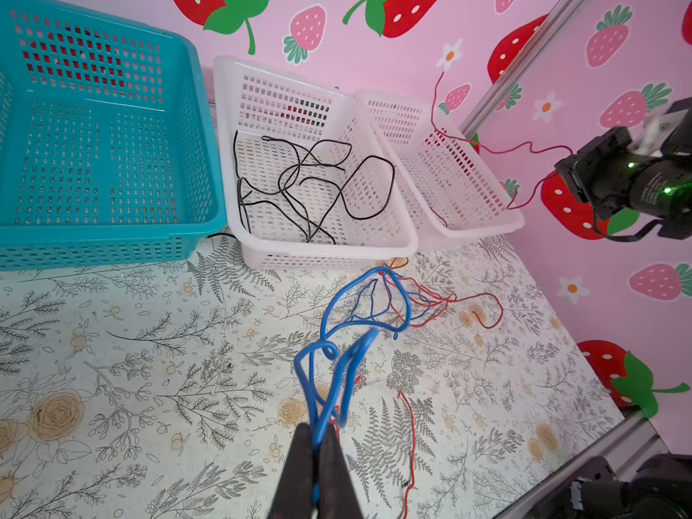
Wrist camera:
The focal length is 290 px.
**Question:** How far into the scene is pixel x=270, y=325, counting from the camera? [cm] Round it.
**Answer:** Approximately 37 centimetres

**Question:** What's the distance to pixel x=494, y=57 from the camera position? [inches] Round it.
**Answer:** Approximately 30 inches

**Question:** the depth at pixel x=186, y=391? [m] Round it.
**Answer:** Approximately 0.29 metres

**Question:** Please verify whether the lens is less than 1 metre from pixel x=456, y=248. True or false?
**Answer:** True

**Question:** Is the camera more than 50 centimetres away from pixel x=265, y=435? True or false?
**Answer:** False

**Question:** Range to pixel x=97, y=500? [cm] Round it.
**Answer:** Approximately 22 centimetres

